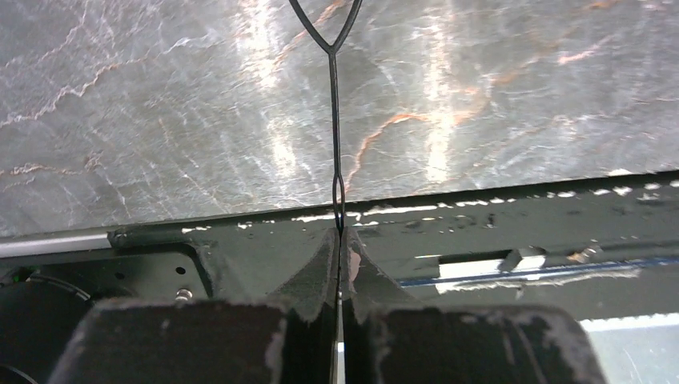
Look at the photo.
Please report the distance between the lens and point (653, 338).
27.1 cm
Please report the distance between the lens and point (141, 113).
17.6 cm
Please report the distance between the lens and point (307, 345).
4.5 cm
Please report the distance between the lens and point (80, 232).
21.3 cm
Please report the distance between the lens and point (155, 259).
21.5 cm
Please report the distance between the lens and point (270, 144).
18.6 cm
